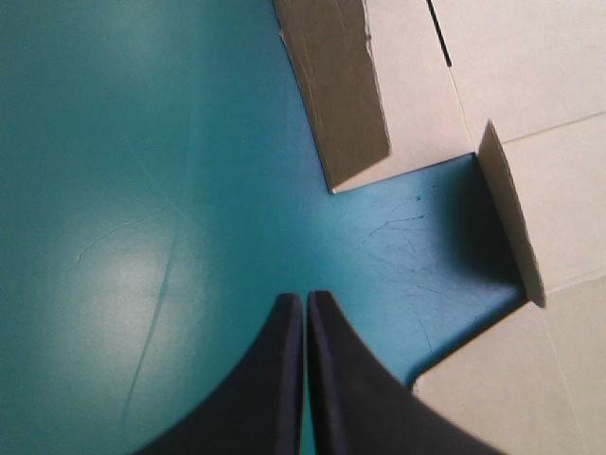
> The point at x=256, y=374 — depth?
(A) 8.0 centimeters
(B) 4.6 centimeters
A
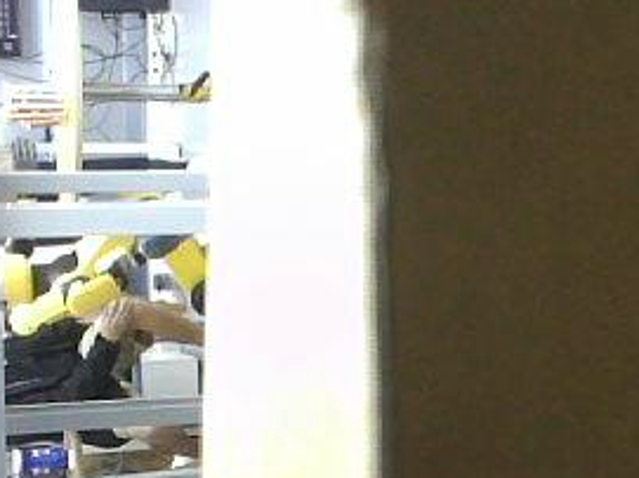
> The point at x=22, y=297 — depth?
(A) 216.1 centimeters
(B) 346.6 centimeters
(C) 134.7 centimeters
B
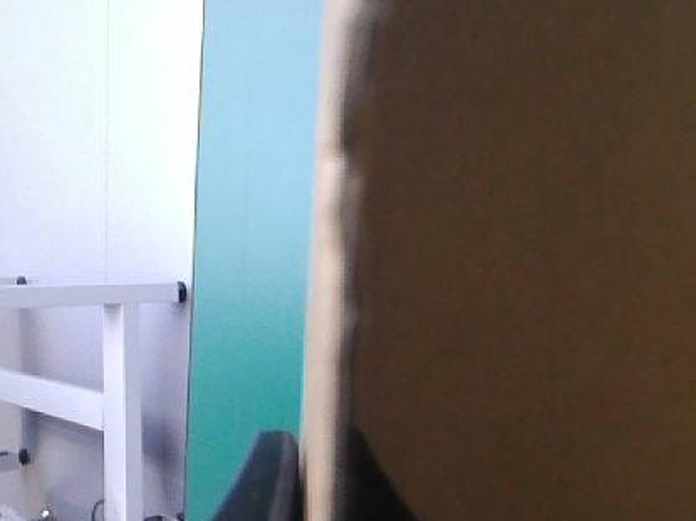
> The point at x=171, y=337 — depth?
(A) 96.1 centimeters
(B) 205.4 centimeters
B
